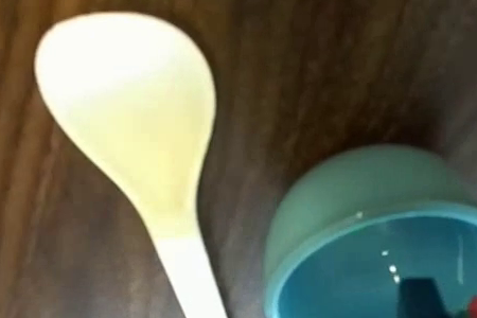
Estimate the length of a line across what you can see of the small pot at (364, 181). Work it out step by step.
Actual span ≈ 5.2 cm
Edges: (264, 298), (472, 196)
Span in the image = sqrt((472 - 264)^2 + (298 - 196)^2) = 232 px
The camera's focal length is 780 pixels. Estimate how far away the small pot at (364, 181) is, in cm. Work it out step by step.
Depth = focal length * actual span / span in the image = 780 * 5.2 / 232 = 17.5 cm
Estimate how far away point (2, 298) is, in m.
0.227
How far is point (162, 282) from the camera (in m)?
0.230
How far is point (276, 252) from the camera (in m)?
0.180
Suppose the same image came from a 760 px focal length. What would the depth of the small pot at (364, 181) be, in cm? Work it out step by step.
Depth = focal length * actual span / span in the image = 760 * 5.2 / 232 = 17.0 cm
